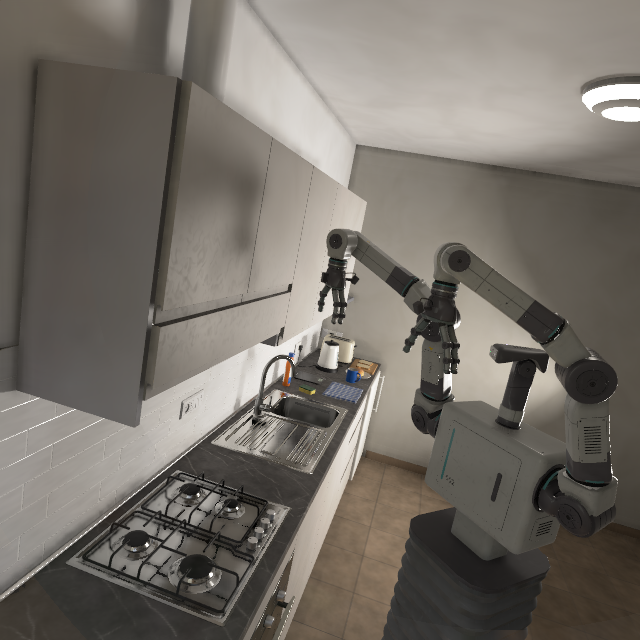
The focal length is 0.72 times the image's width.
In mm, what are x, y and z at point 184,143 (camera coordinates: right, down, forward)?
(-265, -346, 911)

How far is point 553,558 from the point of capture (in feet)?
10.890

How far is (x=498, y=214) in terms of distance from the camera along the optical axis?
3.726 m

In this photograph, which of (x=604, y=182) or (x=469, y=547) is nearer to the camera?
(x=469, y=547)

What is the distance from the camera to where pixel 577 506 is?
1052 millimetres

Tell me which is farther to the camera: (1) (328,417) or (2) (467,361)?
(2) (467,361)

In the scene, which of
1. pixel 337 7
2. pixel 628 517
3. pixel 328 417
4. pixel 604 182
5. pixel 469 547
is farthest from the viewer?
pixel 628 517

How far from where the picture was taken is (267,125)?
2.109 meters

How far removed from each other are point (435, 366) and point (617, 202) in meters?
3.024

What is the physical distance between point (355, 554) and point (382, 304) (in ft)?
6.524

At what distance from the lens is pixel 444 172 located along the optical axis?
12.406 feet

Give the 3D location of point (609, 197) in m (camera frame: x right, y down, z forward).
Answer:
(2.191, -0.927, 3.519)

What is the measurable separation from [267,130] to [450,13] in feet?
3.011

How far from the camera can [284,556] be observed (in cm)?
156.4

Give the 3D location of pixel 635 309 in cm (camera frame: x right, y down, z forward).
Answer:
(243.0, -8.1, 358.2)

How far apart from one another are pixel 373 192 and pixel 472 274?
3137mm

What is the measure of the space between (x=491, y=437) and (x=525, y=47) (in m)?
1.347

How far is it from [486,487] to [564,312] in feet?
9.594

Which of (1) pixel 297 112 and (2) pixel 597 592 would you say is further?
(2) pixel 597 592

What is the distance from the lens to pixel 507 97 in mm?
2143

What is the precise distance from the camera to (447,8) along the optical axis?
1467mm

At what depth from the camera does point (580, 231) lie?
141.71 inches

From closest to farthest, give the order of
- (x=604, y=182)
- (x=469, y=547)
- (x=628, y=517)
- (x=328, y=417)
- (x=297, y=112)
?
(x=469, y=547), (x=297, y=112), (x=328, y=417), (x=604, y=182), (x=628, y=517)
